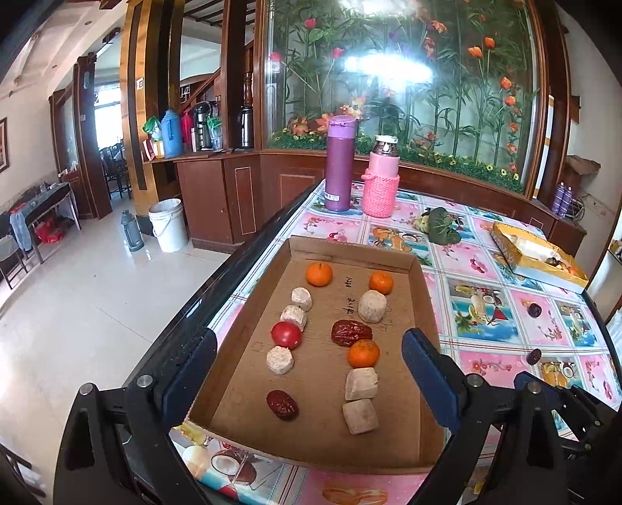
Operator: If a laser pointer held at the pink knit-covered bottle seen at (381, 182) put its dot on the red tomato seen at (286, 333), in which direction across the image was it shining, left or right?
Robot: left
Operator: Claim one: the purple flask is bigger than the red tomato seen at (286, 333). Claim two: the red tomato seen at (286, 333) is bigger than the purple flask. Which claim is true, claim one or claim two?
Robot: claim one
Operator: When the red tomato seen at (286, 333) and the pink knit-covered bottle seen at (381, 182) are slid together sideways, which edge of the pink knit-covered bottle seen at (381, 182) makes contact, right or left?
Robot: left
Operator: If claim one is that the red tomato seen at (286, 333) is narrower than the purple flask and claim two is that the red tomato seen at (286, 333) is wider than the purple flask, which is accurate, claim two or claim one?
Robot: claim one
Operator: If the only one of the red tomato seen at (286, 333) and the purple flask left unmoved is the one nearest the lens, is the purple flask left unmoved?
Robot: no
